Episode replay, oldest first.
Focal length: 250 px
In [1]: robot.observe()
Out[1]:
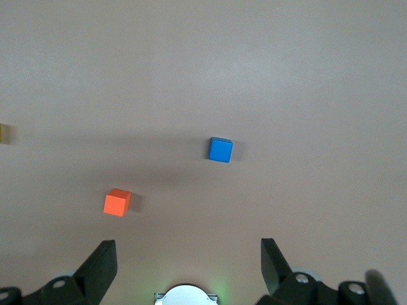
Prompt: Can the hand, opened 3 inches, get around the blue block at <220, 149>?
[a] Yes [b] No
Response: a

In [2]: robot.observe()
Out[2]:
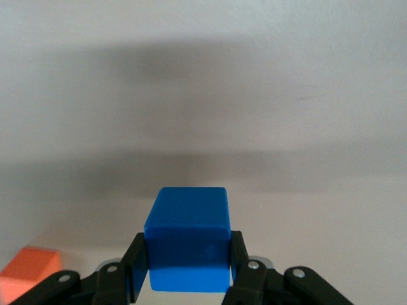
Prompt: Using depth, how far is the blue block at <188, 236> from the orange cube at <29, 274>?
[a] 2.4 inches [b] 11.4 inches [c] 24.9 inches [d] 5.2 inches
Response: b

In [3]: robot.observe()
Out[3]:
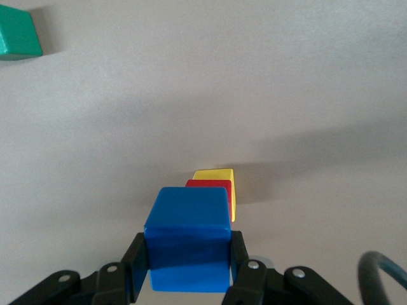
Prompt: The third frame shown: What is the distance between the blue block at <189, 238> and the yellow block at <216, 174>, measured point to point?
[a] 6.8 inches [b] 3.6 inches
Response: a

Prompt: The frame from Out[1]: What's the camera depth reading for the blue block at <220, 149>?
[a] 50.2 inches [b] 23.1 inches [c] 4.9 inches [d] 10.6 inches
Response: b

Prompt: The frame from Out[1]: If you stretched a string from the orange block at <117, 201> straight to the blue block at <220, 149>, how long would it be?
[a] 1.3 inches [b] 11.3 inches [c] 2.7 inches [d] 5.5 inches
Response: b

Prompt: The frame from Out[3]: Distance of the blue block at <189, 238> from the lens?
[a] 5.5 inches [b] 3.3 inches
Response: a

